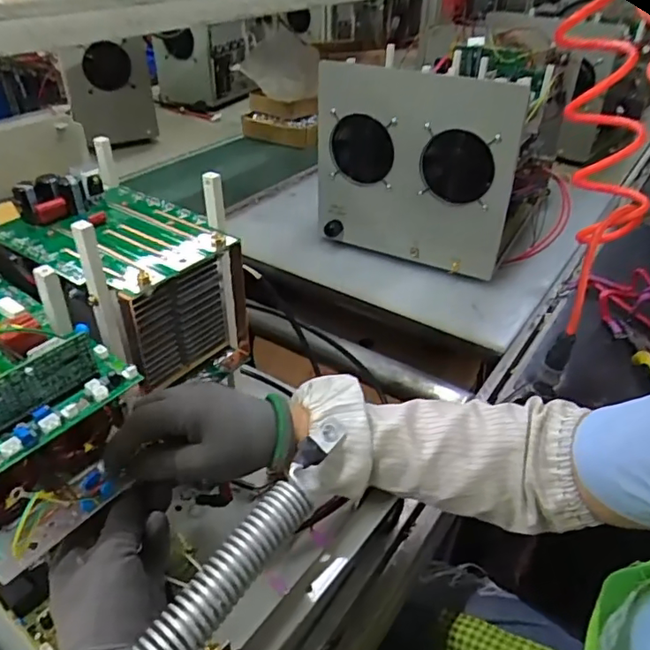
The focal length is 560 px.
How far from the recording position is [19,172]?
626mm

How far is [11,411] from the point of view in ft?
1.078

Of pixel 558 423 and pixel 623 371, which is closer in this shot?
pixel 558 423

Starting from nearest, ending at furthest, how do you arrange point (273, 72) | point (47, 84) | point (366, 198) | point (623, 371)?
point (623, 371), point (366, 198), point (273, 72), point (47, 84)

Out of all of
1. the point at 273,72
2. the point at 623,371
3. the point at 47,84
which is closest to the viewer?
the point at 623,371

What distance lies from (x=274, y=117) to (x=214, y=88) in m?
0.653

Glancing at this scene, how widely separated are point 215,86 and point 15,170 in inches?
60.72

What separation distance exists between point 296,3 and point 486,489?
1.093 meters

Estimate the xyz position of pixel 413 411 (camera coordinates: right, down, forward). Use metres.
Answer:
(0.072, 0.071, 0.453)

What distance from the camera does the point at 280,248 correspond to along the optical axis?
3.296 ft

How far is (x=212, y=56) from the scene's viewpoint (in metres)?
1.827

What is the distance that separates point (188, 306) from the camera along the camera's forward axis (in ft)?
1.699

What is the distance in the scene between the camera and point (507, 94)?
0.776m

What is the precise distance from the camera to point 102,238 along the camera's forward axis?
0.507m

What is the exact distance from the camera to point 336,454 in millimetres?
429

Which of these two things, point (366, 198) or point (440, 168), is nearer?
point (440, 168)

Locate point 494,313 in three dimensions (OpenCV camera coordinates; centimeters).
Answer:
(26.5, -1.7, 87.5)

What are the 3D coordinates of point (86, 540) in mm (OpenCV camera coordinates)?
(-168, 152, 393)

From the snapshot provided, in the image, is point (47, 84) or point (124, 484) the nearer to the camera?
point (124, 484)

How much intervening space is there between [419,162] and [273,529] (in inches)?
25.45

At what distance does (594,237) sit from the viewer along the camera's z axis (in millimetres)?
593

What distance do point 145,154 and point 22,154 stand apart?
868 mm
